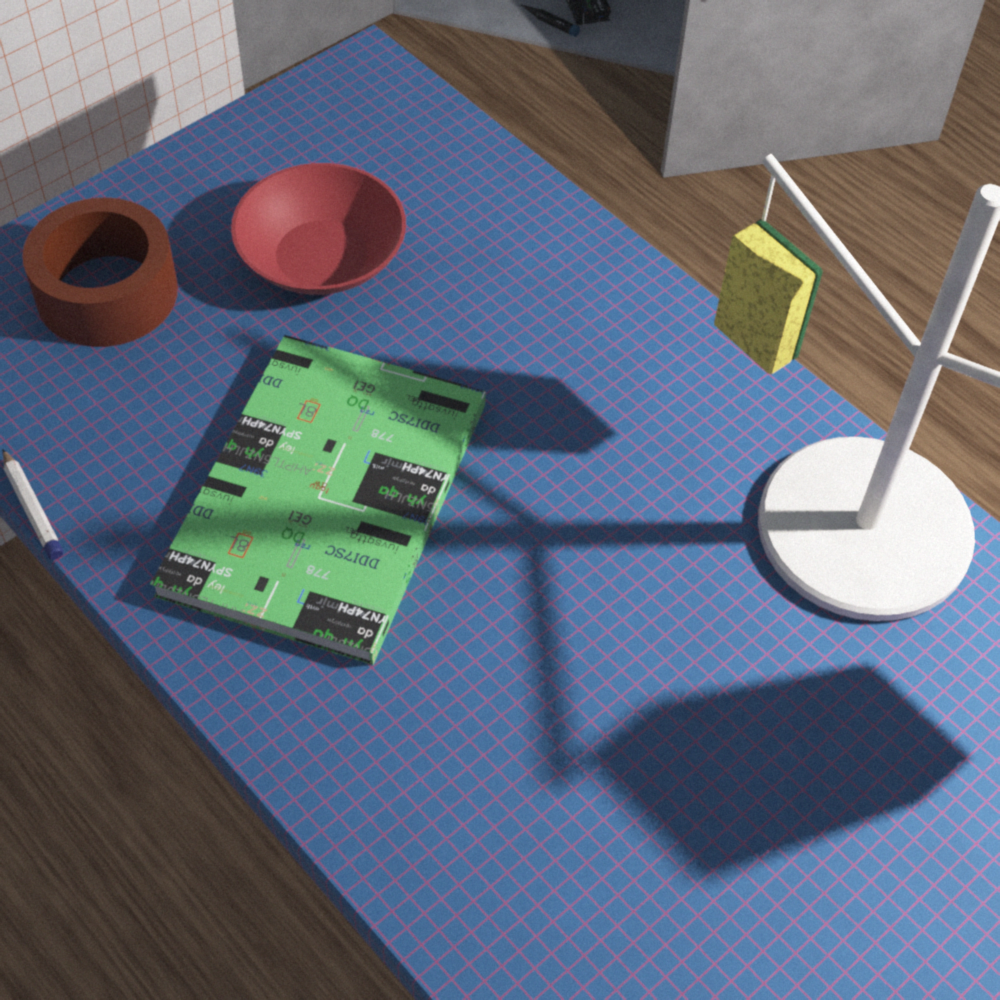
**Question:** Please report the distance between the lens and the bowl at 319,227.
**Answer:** 126.3 centimetres.

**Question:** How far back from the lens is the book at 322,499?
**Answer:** 110.2 centimetres.

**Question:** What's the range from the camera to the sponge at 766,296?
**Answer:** 102.3 centimetres.

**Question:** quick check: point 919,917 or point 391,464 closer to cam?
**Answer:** Point 919,917.

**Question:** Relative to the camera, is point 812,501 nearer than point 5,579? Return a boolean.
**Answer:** True

